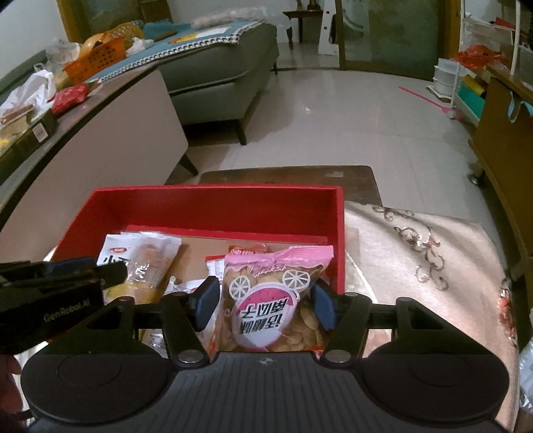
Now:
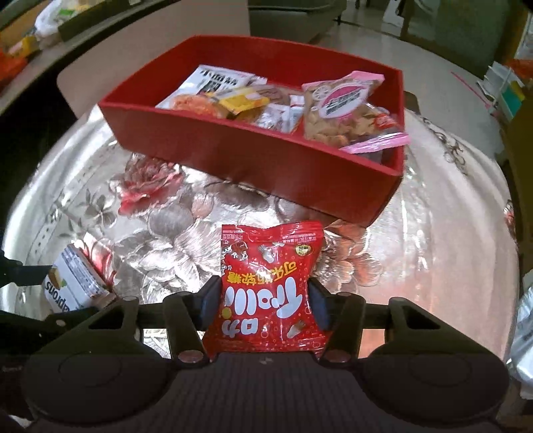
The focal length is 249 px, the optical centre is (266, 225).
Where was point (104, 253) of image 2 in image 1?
out of view
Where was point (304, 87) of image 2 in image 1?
hidden
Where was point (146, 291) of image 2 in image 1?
out of view
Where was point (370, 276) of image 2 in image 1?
out of view
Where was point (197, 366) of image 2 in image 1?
on the gripper
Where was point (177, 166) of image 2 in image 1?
hidden
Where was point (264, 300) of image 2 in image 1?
out of view
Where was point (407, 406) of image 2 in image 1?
on the gripper
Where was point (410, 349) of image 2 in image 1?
on the gripper
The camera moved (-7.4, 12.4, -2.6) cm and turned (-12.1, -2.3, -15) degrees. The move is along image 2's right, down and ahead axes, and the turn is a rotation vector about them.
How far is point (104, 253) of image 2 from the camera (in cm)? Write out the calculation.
In image 1: out of view, so can't triangulate
Estimated depth ≈ 19.1 cm
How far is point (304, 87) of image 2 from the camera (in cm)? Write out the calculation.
In image 1: hidden, so can't triangulate
Estimated depth ≈ 20.3 cm
